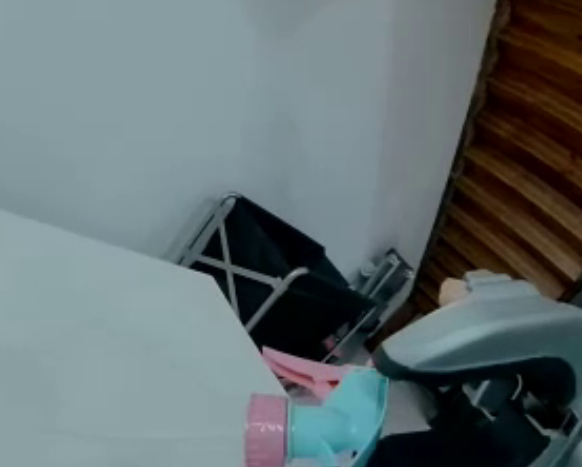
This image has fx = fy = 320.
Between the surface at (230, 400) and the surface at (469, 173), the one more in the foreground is the surface at (230, 400).
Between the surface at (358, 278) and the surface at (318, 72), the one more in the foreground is the surface at (318, 72).
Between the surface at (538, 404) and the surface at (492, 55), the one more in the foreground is the surface at (538, 404).
